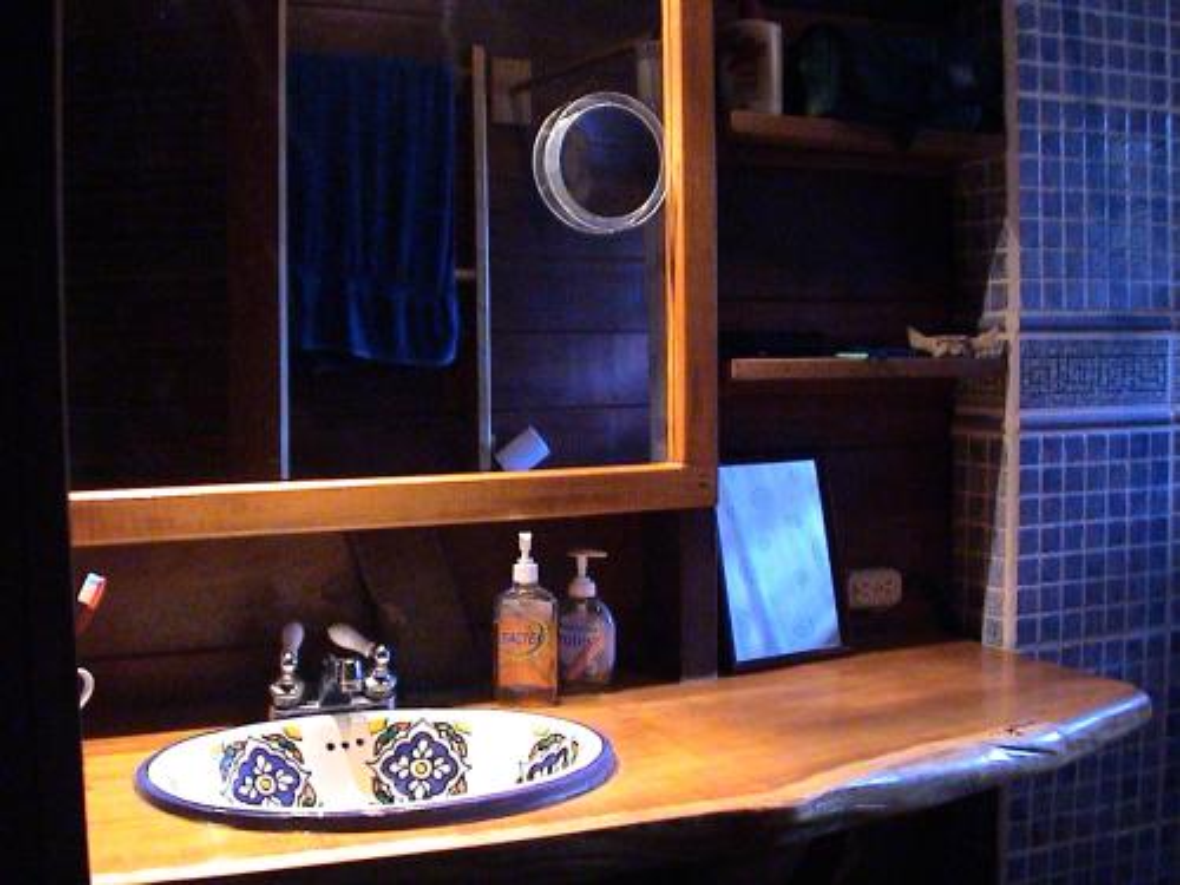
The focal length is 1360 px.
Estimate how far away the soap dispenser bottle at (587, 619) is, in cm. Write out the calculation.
Endpoints: (588, 549), (587, 689)
Real size ≈ 16.5 cm
Size in pixels = √((588 - 587)² + (689 - 549)²) = 140 px
Depth = focal length · real size / size in pixels = 1360 · 16.5 / 140 = 160.3 cm
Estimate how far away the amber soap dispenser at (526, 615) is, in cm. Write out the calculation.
Endpoints: (526, 530), (526, 698)
Real size ≈ 19.2 cm
Size in pixels = 698 - 530 = 168 px
Depth = focal length · real size / size in pixels = 1360 · 19.2 / 168 = 155.4 cm
